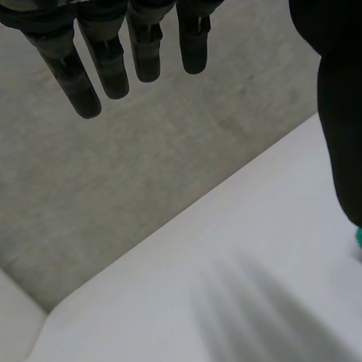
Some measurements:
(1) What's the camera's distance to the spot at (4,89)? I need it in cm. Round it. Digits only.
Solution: 62
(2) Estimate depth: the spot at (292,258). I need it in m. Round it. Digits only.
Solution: 0.31
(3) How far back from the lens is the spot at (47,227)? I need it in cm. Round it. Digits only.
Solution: 67
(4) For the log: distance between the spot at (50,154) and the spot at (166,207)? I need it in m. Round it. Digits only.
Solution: 0.28
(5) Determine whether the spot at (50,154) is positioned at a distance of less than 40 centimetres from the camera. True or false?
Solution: False
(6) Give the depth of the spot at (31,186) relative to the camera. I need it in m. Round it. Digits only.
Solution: 0.65
